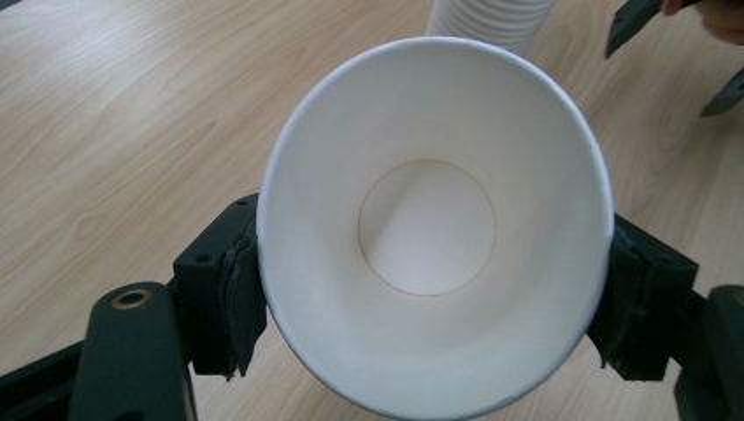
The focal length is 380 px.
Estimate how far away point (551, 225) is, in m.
0.093
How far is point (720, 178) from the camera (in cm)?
31.1
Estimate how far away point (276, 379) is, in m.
0.208
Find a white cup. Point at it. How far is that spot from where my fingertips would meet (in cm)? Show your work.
Where the fingertips would meet: at (404, 235), depth ≈ 11.4 cm
White cup: at (502, 21), depth ≈ 22.8 cm
Forward = object depth - fingertip depth = 22.8 - 11.4 = 11.4 cm
Right of the fingertips ≈ 6.9 cm
Down from the fingertips ≈ -12.1 cm
Total distance = √(forward² + right² + down²) = √(11.4² + 6.9² + (-12.1)²) = 18.0 cm
